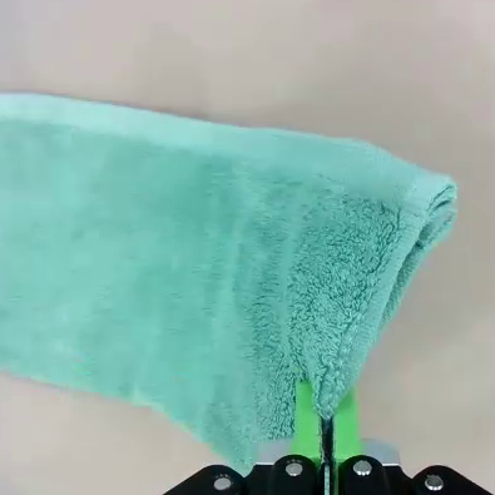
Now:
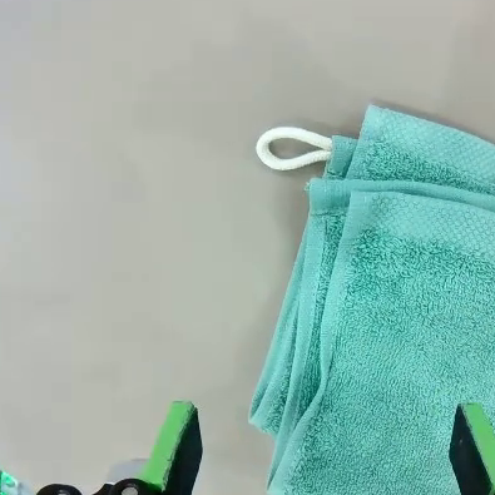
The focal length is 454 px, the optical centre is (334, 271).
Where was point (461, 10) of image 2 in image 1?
[25, 22]
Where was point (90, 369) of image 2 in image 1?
out of view
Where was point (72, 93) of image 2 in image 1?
out of view
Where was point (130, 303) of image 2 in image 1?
out of view
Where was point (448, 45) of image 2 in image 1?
[17, 46]
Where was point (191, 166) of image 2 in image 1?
out of view
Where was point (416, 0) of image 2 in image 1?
[1, 26]
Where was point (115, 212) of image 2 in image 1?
out of view
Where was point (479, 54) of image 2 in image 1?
[34, 45]
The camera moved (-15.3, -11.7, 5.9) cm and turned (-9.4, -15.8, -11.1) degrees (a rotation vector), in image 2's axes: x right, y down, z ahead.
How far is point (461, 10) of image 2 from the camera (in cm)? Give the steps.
In image 1: (25, 22)
Lens distortion: too large to triangulate
Estimated depth ≈ 16.0 cm
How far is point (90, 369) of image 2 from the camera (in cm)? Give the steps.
In image 1: out of view, so can't triangulate
Estimated depth ≈ 24.2 cm
